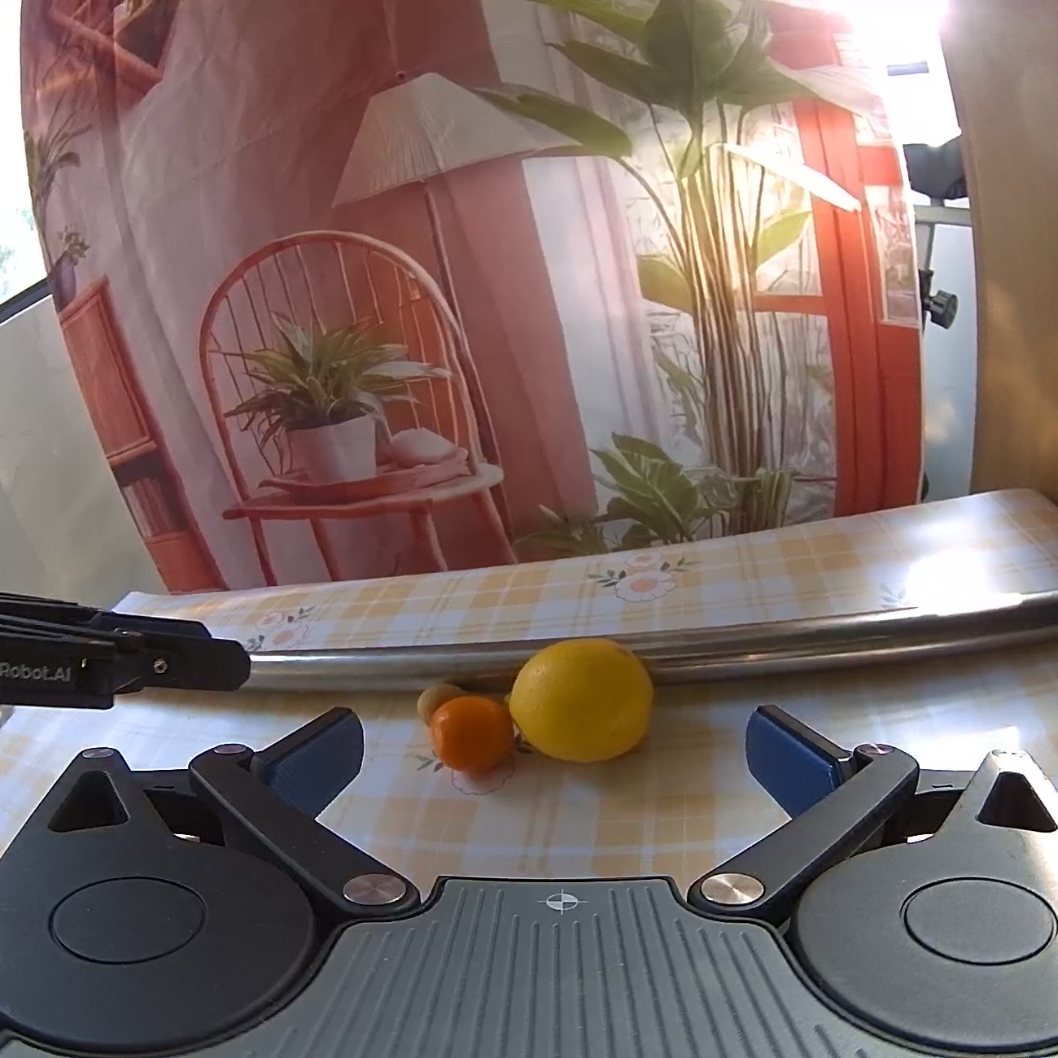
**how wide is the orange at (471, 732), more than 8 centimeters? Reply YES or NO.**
NO.

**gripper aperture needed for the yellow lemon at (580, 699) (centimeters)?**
~6.3 centimeters.

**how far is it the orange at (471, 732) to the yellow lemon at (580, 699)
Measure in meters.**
~0.057 meters.

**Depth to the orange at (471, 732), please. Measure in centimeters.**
~26.8 centimeters.

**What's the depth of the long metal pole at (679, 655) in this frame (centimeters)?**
~28.6 centimeters.

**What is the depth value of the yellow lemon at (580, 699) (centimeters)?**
~24.6 centimeters.

